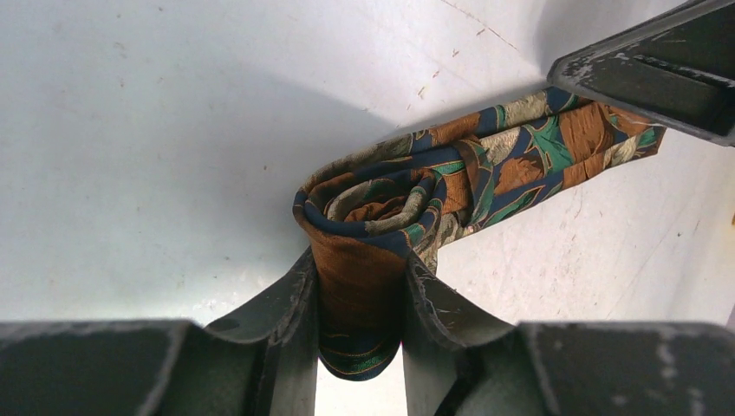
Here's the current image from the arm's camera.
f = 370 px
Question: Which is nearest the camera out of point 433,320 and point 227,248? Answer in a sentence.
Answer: It's point 433,320.

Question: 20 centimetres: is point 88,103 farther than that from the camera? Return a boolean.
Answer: False

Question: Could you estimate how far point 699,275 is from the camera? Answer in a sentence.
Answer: Its depth is about 48.6 centimetres.

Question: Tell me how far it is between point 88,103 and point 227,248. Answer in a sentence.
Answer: It comes to 6.3 centimetres.

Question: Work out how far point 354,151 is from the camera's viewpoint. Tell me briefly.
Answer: About 16.1 centimetres from the camera.

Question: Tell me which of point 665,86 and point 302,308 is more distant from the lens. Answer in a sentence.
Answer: I'd go with point 665,86.

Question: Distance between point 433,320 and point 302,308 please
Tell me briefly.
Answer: Just about 3.0 centimetres.

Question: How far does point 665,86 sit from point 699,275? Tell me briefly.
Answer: Roughly 45.5 centimetres in a straight line.

